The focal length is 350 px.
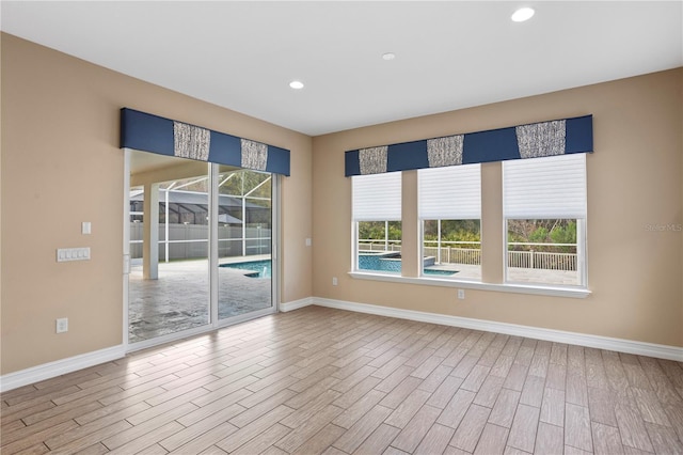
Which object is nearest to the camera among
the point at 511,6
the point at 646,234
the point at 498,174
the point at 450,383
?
the point at 511,6

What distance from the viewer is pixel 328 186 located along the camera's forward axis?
602 cm

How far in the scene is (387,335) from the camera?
14.4 ft

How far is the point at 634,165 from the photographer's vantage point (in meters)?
3.73

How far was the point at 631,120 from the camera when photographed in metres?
3.74

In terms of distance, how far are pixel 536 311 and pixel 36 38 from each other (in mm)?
5777

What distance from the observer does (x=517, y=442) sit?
7.27ft

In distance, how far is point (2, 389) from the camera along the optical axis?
2848 millimetres

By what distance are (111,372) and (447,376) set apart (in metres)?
3.13

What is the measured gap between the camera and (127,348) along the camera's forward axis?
372 centimetres

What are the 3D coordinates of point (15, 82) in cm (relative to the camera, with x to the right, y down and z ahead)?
(-276, -122, 294)

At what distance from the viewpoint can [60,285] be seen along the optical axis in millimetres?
3201

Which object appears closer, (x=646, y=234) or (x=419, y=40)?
(x=419, y=40)

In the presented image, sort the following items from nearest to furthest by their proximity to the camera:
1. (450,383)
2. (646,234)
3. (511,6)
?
(511,6)
(450,383)
(646,234)

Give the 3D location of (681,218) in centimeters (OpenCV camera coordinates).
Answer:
(344, -9, 352)

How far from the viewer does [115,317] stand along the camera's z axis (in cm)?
358

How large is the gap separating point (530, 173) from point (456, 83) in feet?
4.87

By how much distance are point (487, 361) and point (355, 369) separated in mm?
1356

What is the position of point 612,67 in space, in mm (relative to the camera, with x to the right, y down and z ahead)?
(2736, -1614, 3516)

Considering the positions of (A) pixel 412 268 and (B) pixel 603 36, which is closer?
(B) pixel 603 36

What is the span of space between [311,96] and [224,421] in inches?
139

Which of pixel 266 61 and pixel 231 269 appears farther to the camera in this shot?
pixel 231 269

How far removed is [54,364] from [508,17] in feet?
15.9
